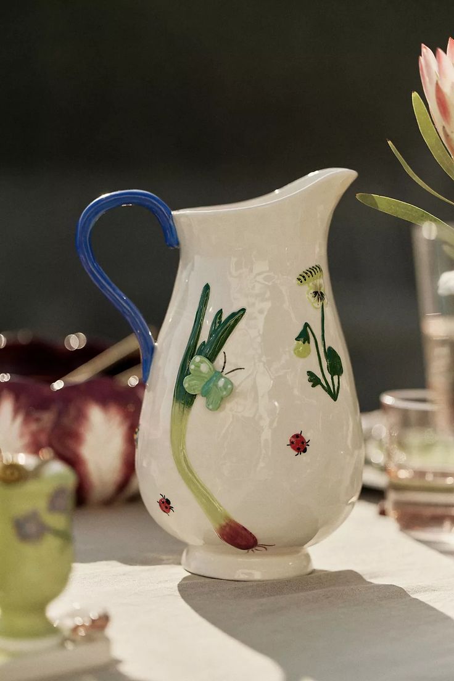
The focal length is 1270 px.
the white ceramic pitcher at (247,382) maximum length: 9.2 in.
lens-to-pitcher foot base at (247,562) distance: 31.7 in.
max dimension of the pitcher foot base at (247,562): 3.3 in.
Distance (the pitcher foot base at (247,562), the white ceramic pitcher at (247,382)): 4.7 in.
